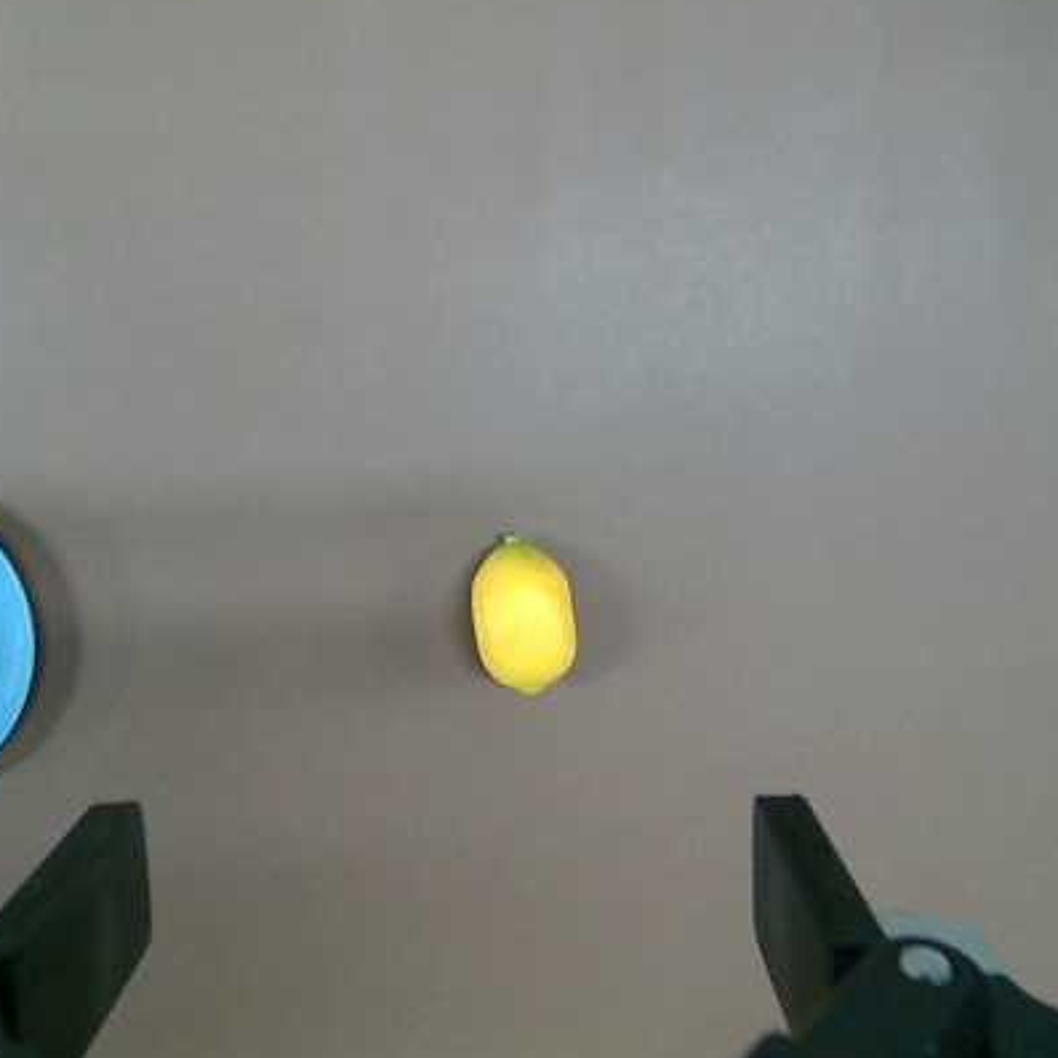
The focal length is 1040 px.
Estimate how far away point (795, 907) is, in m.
0.12
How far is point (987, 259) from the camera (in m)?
0.63
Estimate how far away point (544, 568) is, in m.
0.60
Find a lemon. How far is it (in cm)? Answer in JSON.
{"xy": [523, 603], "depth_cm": 58.1}
